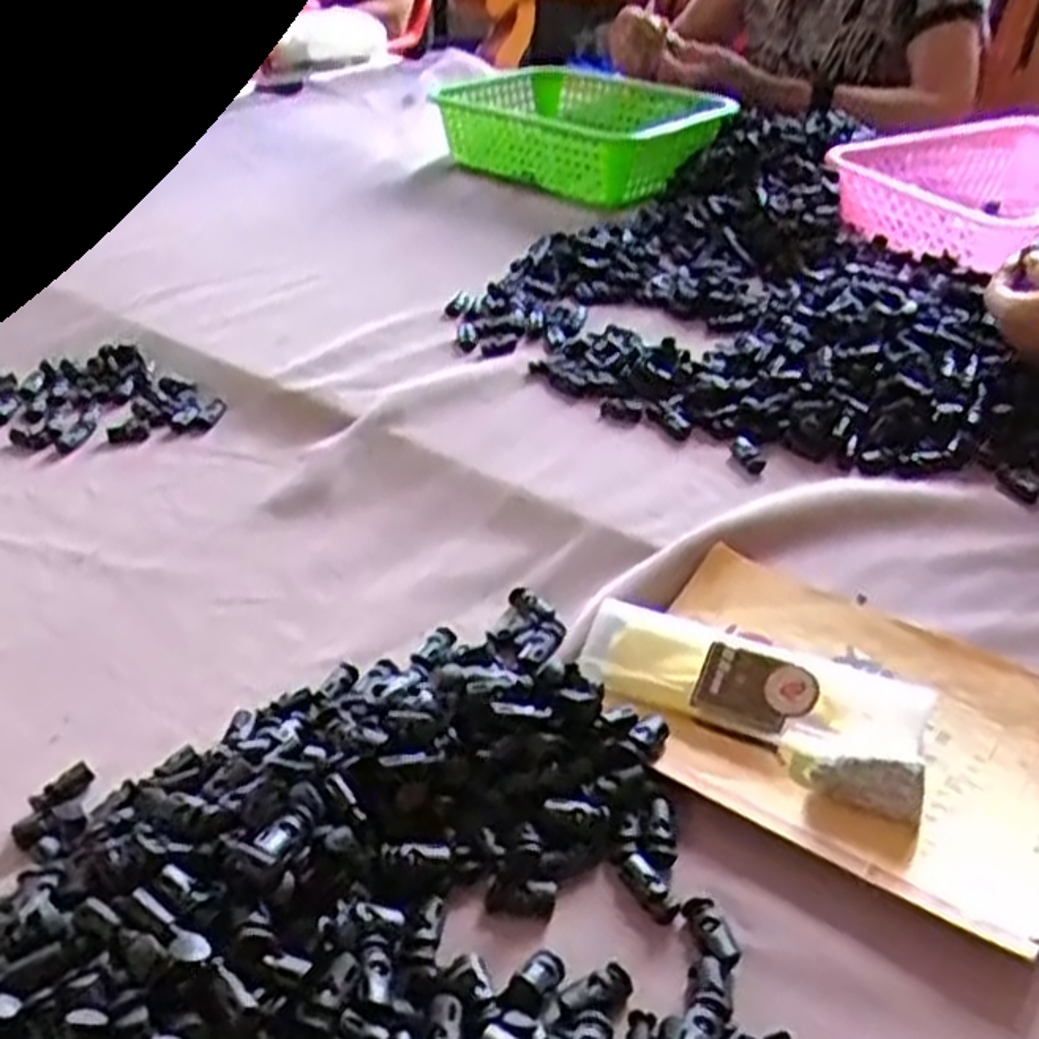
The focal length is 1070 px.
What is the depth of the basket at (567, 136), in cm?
113.3
